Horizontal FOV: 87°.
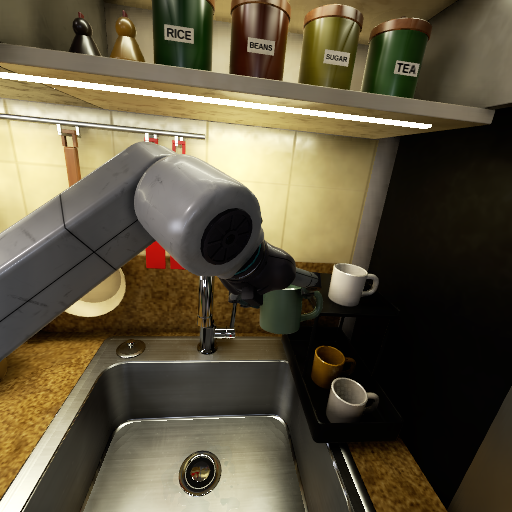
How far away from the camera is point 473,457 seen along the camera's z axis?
1.372 feet

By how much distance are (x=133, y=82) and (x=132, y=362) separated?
582 millimetres

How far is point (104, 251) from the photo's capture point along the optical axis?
0.22 m

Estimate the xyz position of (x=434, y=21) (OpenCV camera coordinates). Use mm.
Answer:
(299, -393, 449)

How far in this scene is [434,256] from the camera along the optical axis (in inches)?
20.13

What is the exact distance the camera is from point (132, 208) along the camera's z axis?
217 mm

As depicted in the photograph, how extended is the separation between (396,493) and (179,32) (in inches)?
29.11

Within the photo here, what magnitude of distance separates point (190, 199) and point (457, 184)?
0.50 meters

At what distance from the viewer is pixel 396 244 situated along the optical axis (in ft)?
2.04

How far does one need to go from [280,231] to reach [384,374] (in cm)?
43.0

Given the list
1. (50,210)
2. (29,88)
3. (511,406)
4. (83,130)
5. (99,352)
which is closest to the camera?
(50,210)

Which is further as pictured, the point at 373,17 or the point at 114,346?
the point at 114,346

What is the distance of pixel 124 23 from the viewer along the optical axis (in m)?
0.35

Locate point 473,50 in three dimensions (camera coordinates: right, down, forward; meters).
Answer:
(0.304, -0.288, 0.375)

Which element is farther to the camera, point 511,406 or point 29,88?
point 29,88

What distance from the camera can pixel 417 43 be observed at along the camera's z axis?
0.37 metres

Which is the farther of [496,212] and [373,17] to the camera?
[373,17]

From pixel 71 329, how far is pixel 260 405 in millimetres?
547

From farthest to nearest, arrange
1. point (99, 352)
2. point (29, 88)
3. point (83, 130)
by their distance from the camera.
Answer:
point (99, 352), point (83, 130), point (29, 88)

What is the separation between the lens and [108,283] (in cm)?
64.7

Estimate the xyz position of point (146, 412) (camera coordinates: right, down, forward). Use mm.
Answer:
(-279, 399, 683)

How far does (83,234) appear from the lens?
0.20m

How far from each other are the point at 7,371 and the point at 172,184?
698 mm
